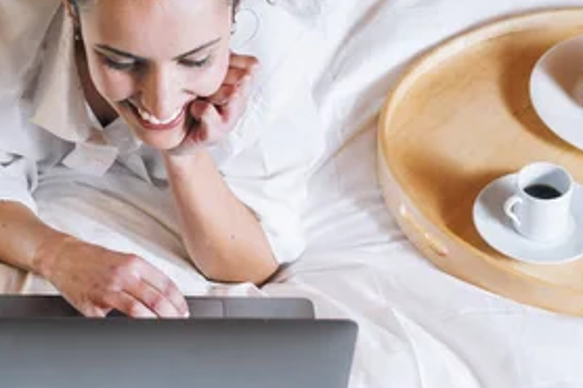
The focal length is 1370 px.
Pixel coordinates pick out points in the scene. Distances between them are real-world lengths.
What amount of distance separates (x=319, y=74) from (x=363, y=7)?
0.45 feet

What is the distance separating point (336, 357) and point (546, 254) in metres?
0.39

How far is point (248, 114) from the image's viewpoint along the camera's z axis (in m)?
1.52

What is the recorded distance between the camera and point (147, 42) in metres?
1.28

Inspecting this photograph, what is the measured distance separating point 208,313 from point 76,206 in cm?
37

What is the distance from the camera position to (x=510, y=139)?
5.41 ft

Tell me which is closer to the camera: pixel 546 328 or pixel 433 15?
pixel 546 328

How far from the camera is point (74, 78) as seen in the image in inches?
59.6

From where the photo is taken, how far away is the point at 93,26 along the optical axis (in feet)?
4.27

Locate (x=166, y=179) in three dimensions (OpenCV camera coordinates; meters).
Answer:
(-0.15, -0.02, 1.62)

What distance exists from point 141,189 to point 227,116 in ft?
0.83

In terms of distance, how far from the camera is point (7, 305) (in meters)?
1.19

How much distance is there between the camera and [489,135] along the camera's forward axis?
1.65 m

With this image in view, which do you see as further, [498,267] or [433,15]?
[433,15]

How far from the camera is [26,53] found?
5.01 ft

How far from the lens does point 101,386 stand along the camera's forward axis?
119 cm

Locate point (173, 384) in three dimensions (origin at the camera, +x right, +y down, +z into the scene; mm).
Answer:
(-104, 167, 1194)

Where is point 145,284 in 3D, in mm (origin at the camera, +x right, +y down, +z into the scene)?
(-141, 87, 1321)

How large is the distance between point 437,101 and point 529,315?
361 mm

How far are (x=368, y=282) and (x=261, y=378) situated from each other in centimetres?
30
